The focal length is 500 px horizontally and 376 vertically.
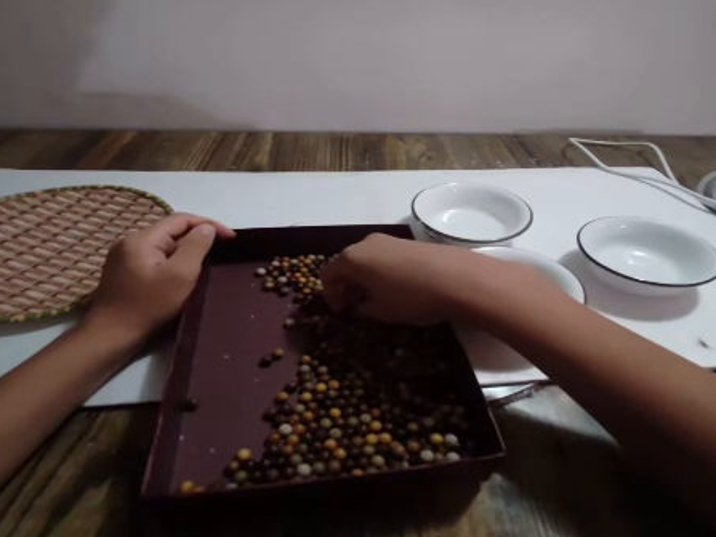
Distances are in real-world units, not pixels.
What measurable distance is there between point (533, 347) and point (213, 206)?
38.4cm

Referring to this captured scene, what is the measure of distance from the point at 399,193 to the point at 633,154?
1.232 feet

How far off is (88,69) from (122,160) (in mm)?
162

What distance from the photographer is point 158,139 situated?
2.216 feet

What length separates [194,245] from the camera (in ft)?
1.213

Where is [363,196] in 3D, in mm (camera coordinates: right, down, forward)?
(6, -109, 554)

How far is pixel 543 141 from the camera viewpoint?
695mm

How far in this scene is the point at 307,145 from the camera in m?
0.671

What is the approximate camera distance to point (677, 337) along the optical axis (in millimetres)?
400

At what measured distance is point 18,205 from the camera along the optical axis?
496 mm

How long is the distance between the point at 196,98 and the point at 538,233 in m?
0.502

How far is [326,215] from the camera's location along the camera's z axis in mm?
529

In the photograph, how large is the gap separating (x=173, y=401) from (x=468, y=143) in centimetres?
55.8

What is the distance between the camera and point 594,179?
57.4 cm

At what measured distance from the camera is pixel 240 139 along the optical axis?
682 mm

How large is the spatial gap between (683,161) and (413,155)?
382 mm

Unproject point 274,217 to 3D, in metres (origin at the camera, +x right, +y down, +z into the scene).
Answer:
(-0.087, -0.072, 0.522)

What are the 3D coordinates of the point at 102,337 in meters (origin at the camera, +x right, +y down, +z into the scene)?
(-0.160, 0.054, 0.337)
